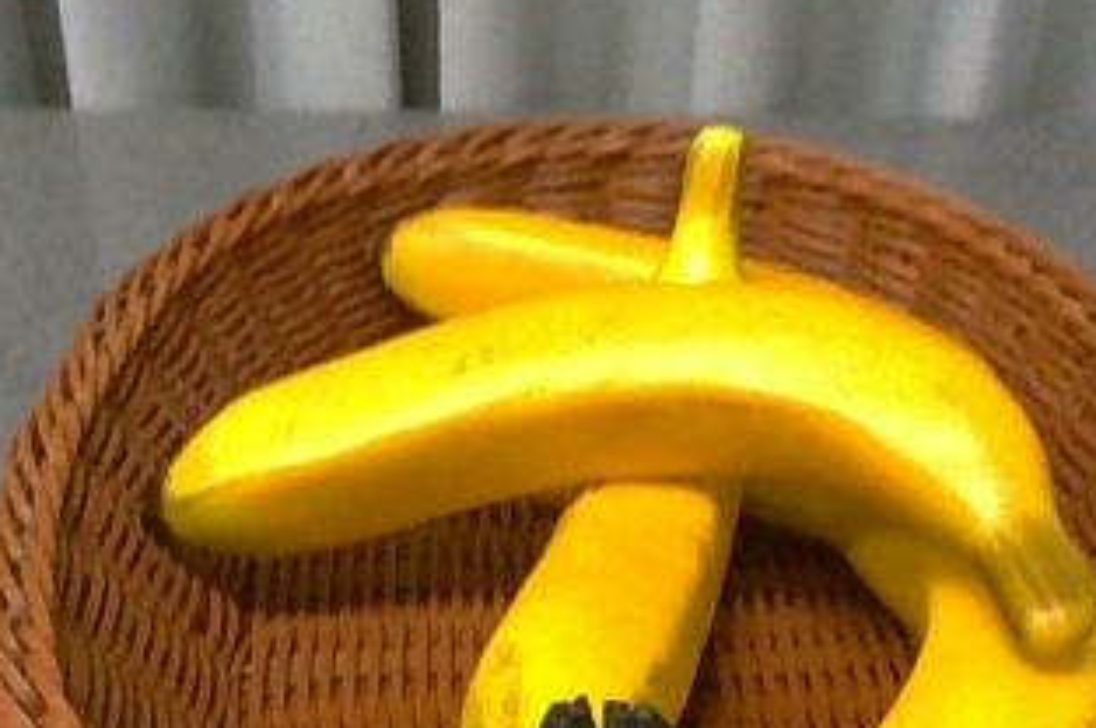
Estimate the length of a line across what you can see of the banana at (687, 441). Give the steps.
Real size ≈ 16.7 cm
Opposite edges: (259, 385), (1051, 490)
Size in pixels = √((1051 - 259)² + (490 - 385)²) = 799 px
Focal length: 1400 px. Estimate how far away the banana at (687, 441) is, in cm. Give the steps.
Distance = focal length × real size / size in pixels = 1400 × 16.7 / 799 = 29.3 cm
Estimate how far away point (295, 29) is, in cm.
65.0
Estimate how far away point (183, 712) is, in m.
0.290
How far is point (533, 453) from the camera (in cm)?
30.9
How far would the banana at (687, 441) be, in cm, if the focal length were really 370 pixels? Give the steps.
Distance = focal length × real size / size in pixels = 370 × 16.7 / 799 = 7.7 cm
